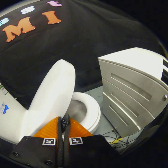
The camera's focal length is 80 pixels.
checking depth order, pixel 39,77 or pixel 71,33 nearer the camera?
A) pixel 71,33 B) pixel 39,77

A

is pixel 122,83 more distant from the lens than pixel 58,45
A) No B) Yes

A

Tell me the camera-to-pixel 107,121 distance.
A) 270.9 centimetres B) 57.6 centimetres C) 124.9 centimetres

B

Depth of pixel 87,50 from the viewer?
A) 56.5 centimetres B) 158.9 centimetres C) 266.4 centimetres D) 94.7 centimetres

D

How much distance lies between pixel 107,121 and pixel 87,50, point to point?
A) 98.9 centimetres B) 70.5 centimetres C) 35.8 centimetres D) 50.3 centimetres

A

